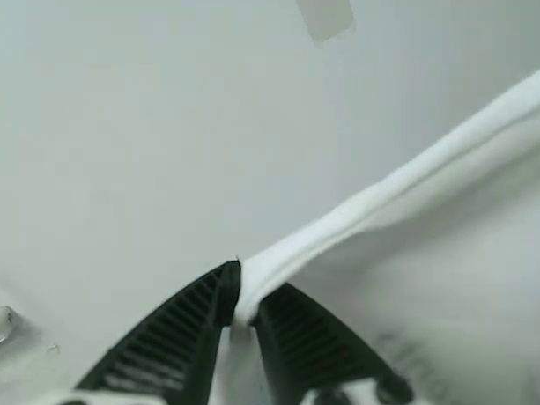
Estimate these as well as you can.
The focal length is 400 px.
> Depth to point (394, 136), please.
Approx. 54.5cm.
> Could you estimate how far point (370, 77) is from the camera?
Approx. 51.4cm.
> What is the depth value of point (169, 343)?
Approx. 9.4cm.
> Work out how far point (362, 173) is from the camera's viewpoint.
Approx. 55.4cm.
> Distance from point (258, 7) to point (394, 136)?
Approx. 24.2cm.
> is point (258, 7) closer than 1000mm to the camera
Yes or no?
Yes.
